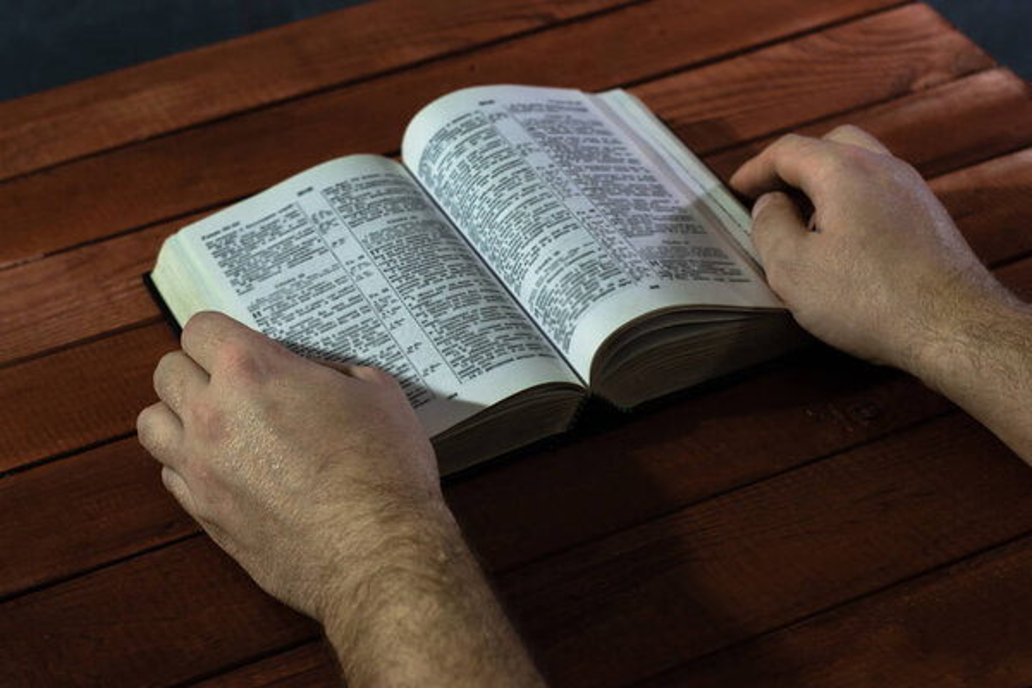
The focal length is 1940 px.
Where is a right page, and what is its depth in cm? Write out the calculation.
Position in the image: (575, 214)
Edge pixels: (420, 114), (781, 307)
Apparent size = √((781 − 420)² + (307 − 114)²) = 409 px
Physical size ≈ 16.9 cm
Depth = focal length × physical size / apparent size = 1940 × 16.9 / 409 = 80.2 cm
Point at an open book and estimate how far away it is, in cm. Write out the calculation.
Position in the image: (497, 267)
Edge pixels: (157, 262), (761, 272)
Apparent size = √((761 − 157)² + (272 − 262)²) = 604 px
Physical size ≈ 24.5 cm
Depth = focal length × physical size / apparent size = 1940 × 24.5 / 604 = 78.7 cm
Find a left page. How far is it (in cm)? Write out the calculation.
Position in the image: (367, 286)
Edge pixels: (202, 221), (577, 379)
Apparent size = √((577 − 202)² + (379 − 221)²) = 407 px
Physical size ≈ 16.4 cm
Depth = focal length × physical size / apparent size = 1940 × 16.4 / 407 = 78.2 cm
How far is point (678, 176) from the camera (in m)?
0.840
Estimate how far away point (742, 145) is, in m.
0.891
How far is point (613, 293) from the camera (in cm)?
75.8
